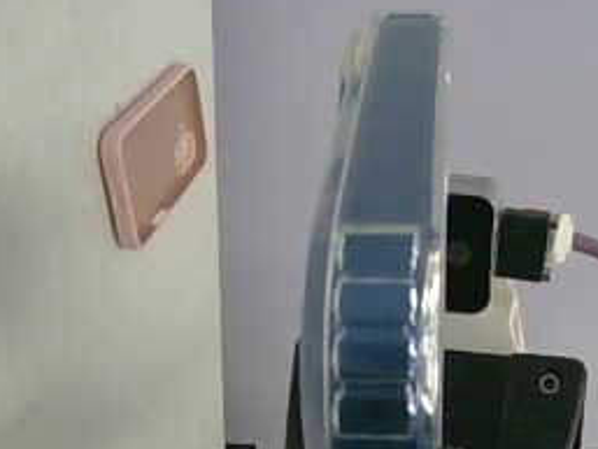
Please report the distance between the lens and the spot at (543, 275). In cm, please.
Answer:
~30.7 cm.
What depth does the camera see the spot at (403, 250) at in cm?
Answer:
~8.0 cm.
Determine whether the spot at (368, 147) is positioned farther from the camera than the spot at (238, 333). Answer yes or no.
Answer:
No.
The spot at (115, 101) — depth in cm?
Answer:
~57.4 cm.
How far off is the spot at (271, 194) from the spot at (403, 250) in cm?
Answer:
~72.8 cm.
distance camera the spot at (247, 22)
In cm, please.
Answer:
~78.4 cm.
